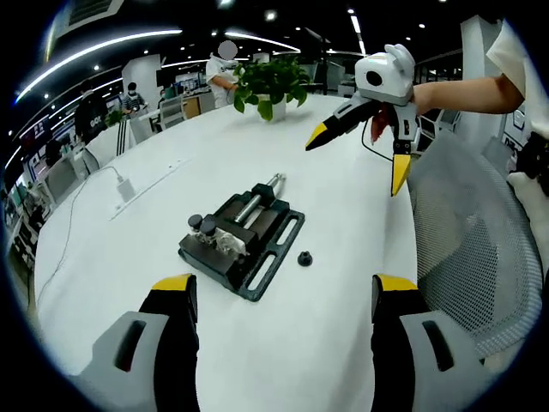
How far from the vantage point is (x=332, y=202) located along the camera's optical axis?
30.3 centimetres

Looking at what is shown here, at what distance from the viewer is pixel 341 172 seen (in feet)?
1.240

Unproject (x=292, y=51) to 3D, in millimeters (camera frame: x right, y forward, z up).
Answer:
(324, 4289, 4607)

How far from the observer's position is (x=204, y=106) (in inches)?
160.20

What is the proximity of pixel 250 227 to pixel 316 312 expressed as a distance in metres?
0.132

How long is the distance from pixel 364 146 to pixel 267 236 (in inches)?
17.46

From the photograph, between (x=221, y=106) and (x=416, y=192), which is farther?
(x=221, y=106)

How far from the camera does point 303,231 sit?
0.839 ft

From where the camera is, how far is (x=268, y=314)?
0.163m

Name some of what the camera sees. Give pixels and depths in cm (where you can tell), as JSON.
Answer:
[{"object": "mesh chair", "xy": [472, 249]}, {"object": "potted green plant", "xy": [268, 84], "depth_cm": 60.0}, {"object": "dark vise", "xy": [244, 238], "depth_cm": 19.3}]

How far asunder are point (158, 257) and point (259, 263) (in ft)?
0.521

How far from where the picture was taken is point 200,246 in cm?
18.4

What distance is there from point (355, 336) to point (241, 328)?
0.118m

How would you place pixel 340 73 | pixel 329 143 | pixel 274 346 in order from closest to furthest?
pixel 274 346
pixel 329 143
pixel 340 73

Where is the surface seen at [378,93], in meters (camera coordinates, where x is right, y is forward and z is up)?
(0.130, 0.187, 0.141)

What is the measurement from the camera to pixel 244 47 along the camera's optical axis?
13.296 feet

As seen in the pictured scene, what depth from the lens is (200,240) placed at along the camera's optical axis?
0.620 feet

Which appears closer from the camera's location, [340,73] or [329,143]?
[329,143]
